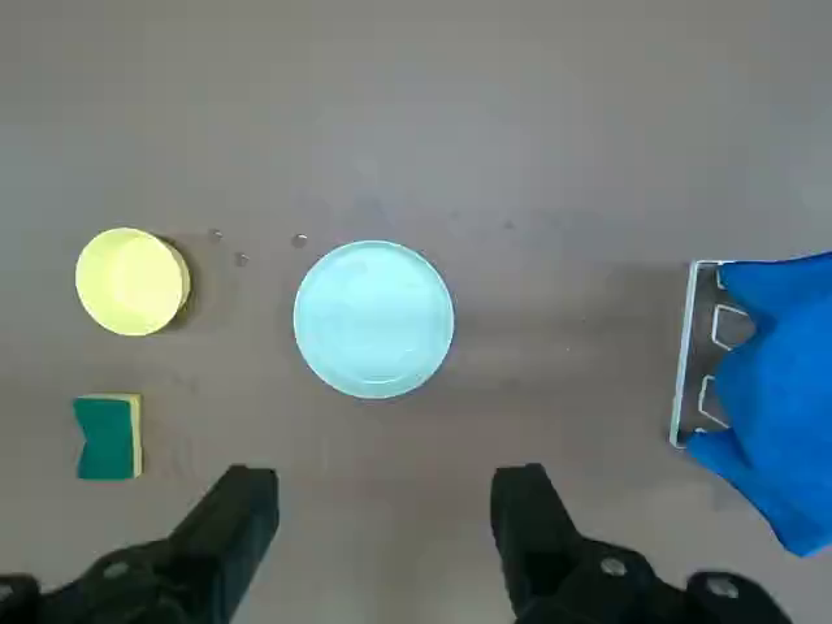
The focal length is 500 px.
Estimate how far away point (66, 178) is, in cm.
57.6
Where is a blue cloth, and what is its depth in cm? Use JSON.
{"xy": [772, 454], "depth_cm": 45.1}
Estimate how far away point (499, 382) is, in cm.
60.7
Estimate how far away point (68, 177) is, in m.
0.575
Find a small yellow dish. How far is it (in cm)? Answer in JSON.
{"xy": [131, 276], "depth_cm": 58.3}
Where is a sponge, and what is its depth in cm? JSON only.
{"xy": [108, 416], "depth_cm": 60.1}
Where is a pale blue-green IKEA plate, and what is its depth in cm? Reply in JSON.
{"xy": [373, 308], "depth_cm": 59.1}
